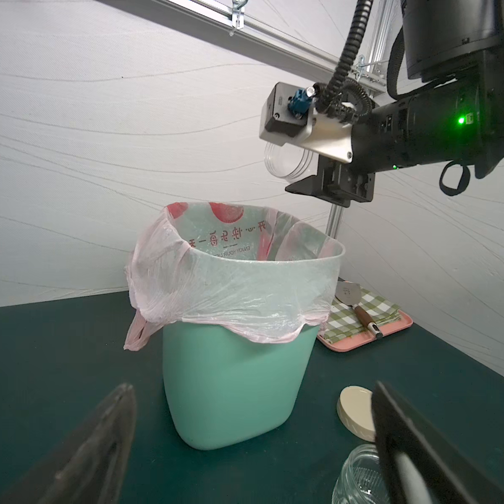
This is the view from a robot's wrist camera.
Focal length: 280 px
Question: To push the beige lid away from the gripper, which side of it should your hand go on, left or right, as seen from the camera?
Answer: left

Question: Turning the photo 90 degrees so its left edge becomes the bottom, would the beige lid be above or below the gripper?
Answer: above

